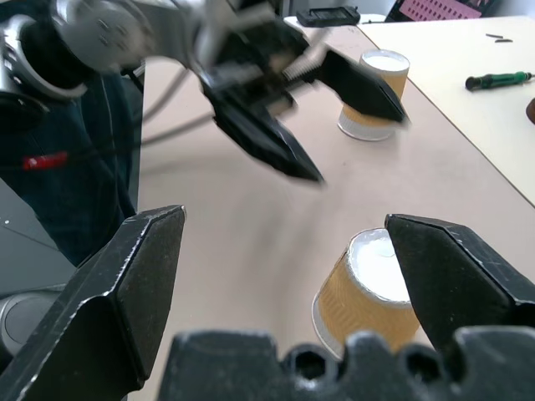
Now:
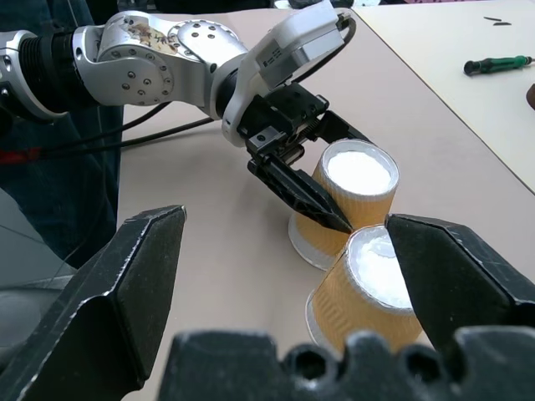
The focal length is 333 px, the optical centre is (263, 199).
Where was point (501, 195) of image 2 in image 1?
[500, 204]
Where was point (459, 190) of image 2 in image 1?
[459, 200]
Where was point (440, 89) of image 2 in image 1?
[442, 104]
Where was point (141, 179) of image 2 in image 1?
[157, 186]
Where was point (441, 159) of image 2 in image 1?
[442, 170]
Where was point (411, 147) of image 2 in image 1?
[413, 158]
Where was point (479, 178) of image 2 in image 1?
[478, 188]
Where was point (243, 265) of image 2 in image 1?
[251, 266]
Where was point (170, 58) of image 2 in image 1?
moved
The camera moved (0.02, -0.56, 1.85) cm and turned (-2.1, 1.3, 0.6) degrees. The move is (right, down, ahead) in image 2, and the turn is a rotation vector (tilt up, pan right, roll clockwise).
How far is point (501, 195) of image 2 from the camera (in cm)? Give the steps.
Match in image 1: (500, 204)
Lens distortion: small
Corrected for the turn = (500, 204) rotated by (2.1, -1.3, -0.6) degrees = (489, 189)
Disparity in x = 489 - 501 = -12 px
Pixels from centre = 489 - 263 = 226 px
Depth = (focal length × move right - pixels from centre × move ahead) / disparity = (333 × 0.02 - 226 × 1.85) / (-12) = (6.66 - 418.1) / (-12) = -411.44 / (-12) = 34.3 cm
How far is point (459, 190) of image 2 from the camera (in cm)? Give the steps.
Match in image 1: (459, 200)
Lens distortion: small
Corrected for the turn = (459, 200) rotated by (2.1, -1.3, -0.6) degrees = (449, 186)
Disparity in x = 449 - 459 = -10 px
Pixels from centre = 449 - 263 = 186 px
Depth = (focal length × move right - pixels from centre × move ahead) / disparity = (333 × 0.02 - 186 × 1.85) / (-10) = (6.66 - 344.1) / (-10) = -337.44 / (-10) = 33.7 cm
